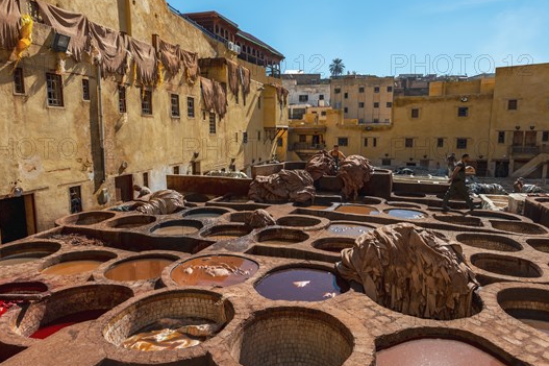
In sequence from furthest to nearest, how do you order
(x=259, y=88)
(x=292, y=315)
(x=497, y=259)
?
1. (x=259, y=88)
2. (x=497, y=259)
3. (x=292, y=315)

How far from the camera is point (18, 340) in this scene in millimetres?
5709

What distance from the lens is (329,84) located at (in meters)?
55.2

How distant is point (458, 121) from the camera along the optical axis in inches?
1357

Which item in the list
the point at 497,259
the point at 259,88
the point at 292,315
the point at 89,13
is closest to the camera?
the point at 292,315

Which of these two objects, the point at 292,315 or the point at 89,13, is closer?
the point at 292,315

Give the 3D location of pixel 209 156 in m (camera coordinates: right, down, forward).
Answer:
(-4.48, -1.82, 24.67)

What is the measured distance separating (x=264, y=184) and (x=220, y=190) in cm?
286

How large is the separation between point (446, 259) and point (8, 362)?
7.01 metres

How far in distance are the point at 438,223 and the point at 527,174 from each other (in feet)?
86.9

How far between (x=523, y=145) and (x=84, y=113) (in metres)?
35.8

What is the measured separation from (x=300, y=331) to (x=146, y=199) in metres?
10.6

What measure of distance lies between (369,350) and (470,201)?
10.3m

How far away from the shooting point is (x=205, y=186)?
17.7 m

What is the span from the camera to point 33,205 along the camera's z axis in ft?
41.7

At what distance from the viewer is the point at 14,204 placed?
1303cm

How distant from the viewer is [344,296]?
656 cm

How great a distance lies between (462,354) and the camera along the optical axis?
5.19m

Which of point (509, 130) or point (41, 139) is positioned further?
point (509, 130)

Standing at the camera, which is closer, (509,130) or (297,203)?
(297,203)

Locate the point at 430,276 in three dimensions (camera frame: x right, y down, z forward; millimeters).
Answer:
(2942, 1762, 6597)

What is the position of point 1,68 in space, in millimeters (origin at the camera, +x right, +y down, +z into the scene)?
(-8572, -3608, 11300)

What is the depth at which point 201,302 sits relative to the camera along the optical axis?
6772mm
